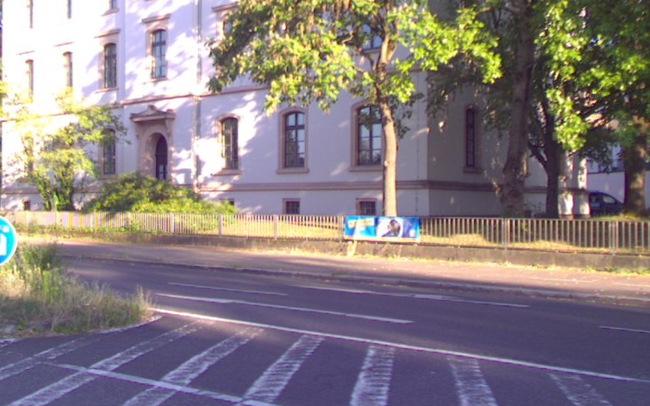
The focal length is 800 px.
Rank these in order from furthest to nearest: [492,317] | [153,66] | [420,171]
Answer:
[153,66], [420,171], [492,317]

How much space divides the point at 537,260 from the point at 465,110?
1217cm

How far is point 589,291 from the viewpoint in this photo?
1517 centimetres

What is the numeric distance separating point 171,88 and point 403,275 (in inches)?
787

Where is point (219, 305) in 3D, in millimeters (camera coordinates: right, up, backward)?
(-1555, -1437, -11570)

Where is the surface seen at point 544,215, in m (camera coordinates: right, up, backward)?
(8.20, -0.42, -31.73)

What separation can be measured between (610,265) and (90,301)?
42.8 feet

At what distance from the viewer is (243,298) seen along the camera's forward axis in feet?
42.8

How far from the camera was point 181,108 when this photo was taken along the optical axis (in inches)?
1363

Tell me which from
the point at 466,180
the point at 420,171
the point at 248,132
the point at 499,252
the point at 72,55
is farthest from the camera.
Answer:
the point at 72,55

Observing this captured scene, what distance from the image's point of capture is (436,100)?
2891 cm

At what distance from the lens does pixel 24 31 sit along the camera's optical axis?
4272 centimetres

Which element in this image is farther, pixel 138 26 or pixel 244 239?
pixel 138 26

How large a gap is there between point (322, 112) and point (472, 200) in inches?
292

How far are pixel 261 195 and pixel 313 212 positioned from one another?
8.73 feet

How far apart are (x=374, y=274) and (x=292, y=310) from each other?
7.28m

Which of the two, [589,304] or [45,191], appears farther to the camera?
[45,191]

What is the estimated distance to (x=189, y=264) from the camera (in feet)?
70.1

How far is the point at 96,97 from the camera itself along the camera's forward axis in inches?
1526

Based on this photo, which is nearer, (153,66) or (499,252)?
(499,252)

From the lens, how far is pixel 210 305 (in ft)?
38.3

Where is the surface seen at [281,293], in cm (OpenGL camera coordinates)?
(-84, -161, -1487)

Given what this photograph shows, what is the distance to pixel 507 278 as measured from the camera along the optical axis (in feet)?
57.2
